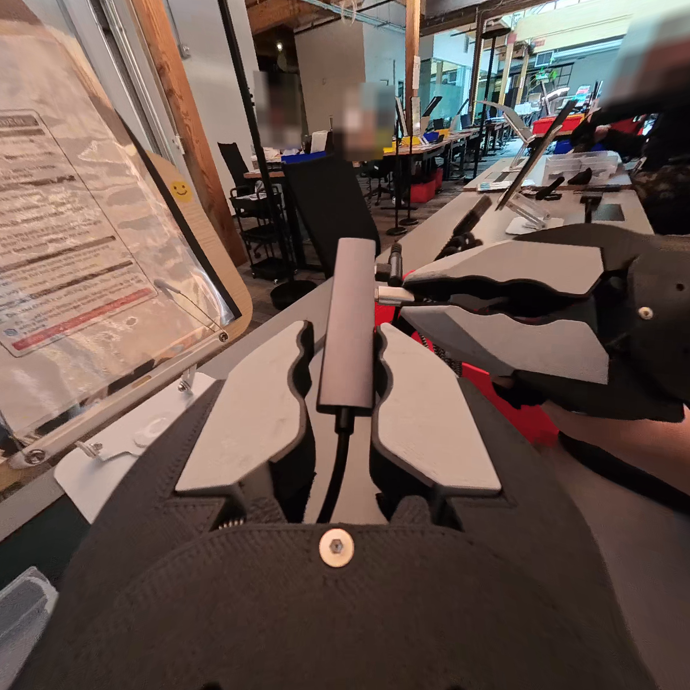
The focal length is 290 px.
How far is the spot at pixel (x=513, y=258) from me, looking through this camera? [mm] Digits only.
136
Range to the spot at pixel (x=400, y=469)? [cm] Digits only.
7
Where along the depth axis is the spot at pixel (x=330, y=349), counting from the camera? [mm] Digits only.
121
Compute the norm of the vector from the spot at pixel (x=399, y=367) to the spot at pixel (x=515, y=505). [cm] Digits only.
5
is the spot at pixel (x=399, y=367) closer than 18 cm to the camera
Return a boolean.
true
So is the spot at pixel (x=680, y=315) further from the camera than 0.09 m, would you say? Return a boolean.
true
